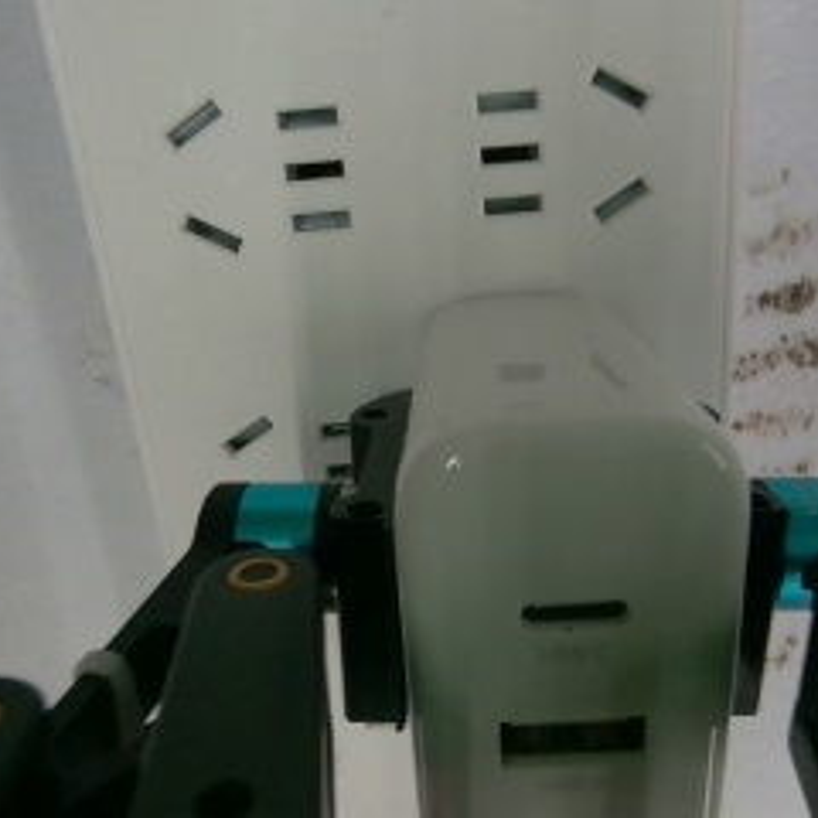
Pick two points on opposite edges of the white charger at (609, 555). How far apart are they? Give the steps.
Real size ≈ 3.0 cm
Edge pixels: (397, 555), (744, 555)
Size in the image = 744 - 397 = 347 px
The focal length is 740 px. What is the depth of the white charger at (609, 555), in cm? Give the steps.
Distance = focal length · real size / size in the image = 740 · 3.0 / 347 = 6.4 cm
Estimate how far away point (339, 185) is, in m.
0.10
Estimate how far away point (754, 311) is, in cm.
13.2
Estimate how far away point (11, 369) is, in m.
0.13
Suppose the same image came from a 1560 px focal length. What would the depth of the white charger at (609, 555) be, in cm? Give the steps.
Distance = focal length · real size / size in the image = 1560 · 3.0 / 347 = 13.5 cm
